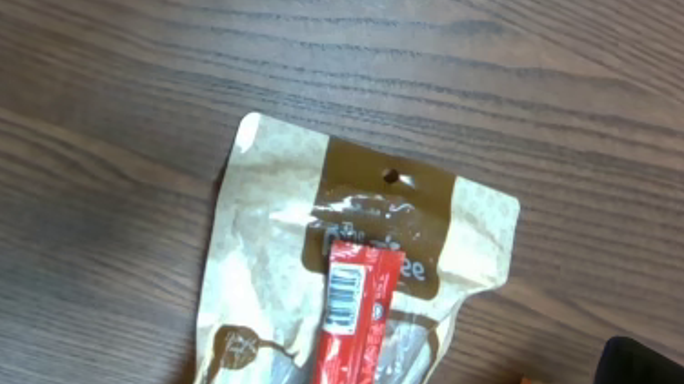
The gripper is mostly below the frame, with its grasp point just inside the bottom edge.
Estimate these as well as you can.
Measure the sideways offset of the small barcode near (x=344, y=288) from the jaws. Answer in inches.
right 1.3 inches

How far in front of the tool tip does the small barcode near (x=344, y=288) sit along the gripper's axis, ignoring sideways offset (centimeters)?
14.1 centimeters

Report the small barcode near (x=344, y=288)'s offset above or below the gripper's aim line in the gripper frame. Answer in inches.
down 3.7 inches

